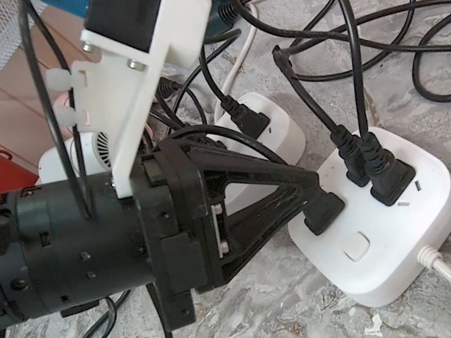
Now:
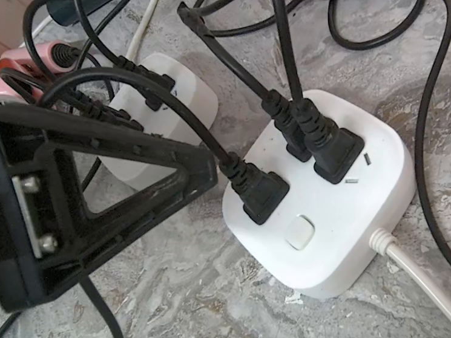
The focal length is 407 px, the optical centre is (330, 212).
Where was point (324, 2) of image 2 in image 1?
[410, 56]
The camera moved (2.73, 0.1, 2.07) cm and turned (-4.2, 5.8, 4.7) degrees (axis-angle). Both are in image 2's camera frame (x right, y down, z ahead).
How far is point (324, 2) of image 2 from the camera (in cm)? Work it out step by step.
Match in image 1: (410, 56)
Lens distortion: small, but non-square pixels can throw off triangulation
Depth by eye ≈ 32.2 cm
